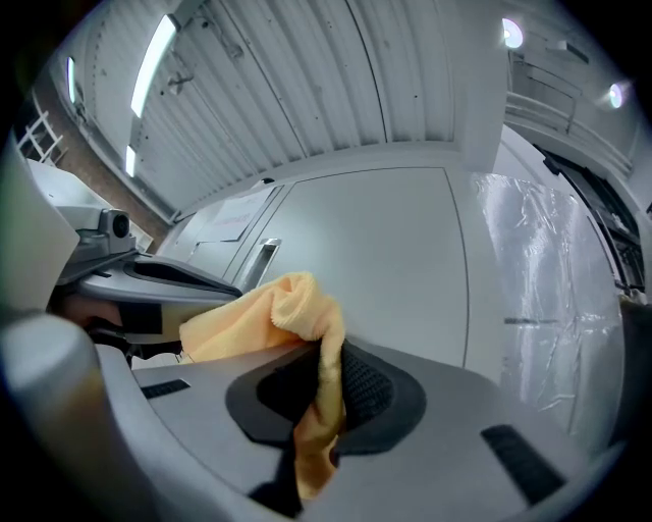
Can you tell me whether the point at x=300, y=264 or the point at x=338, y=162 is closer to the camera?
The point at x=300, y=264 is nearer the lens.
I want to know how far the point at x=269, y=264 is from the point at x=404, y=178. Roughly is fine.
Just about 22 cm.
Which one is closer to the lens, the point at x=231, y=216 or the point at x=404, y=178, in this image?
It looks like the point at x=404, y=178 is nearer.
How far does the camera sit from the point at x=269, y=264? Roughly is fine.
Looks like 19 cm.
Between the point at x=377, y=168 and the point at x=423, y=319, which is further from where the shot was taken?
The point at x=377, y=168, it's more distant.
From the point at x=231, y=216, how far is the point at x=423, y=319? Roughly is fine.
roughly 41 cm
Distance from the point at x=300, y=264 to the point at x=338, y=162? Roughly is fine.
roughly 123 cm
